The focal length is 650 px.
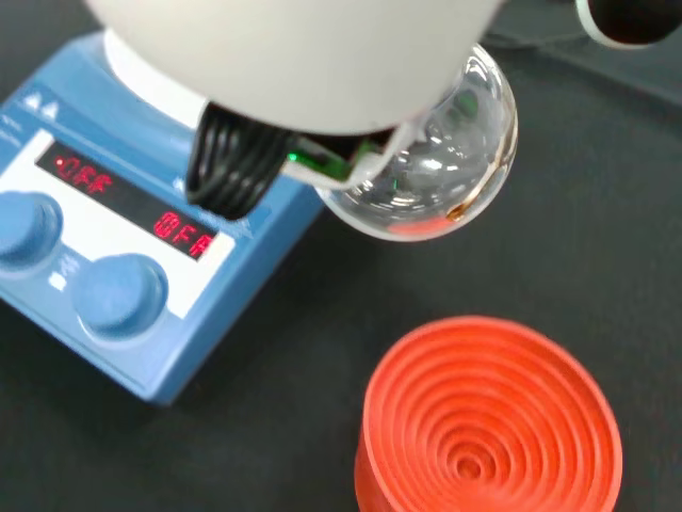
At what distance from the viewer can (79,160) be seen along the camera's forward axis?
309 mm

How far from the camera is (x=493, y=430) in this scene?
0.273 m

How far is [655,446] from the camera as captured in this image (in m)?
0.291

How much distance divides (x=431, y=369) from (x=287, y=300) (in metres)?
0.092

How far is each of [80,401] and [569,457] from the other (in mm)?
206

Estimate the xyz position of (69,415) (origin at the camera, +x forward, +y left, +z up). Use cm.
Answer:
(28.5, 11.9, -6.9)

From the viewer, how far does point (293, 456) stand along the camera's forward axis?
0.915ft

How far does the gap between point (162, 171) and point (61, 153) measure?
0.052 m

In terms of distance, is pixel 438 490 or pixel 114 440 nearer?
pixel 438 490

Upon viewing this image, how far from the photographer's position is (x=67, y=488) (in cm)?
26.6

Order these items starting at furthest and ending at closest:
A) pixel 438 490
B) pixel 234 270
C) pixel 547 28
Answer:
pixel 547 28 → pixel 234 270 → pixel 438 490

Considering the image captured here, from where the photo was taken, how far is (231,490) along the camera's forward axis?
0.883 ft

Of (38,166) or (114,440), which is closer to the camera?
(114,440)

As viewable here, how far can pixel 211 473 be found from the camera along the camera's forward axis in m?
0.273

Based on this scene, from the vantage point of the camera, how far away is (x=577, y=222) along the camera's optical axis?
372mm

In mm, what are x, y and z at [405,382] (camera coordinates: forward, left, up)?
(262, -25, -51)

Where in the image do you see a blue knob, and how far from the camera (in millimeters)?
[118, 293], 266 millimeters

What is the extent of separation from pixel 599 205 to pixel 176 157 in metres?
0.240
